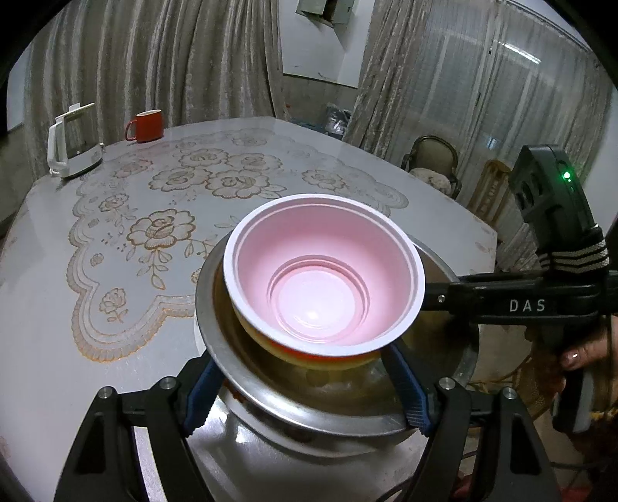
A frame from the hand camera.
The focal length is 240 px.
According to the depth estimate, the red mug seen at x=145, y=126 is 45.2 cm from the camera.
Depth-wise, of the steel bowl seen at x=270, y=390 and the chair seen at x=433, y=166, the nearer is the steel bowl.
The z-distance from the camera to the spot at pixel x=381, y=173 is 53.4 cm.
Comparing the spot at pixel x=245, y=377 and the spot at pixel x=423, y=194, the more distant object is the spot at pixel x=423, y=194.
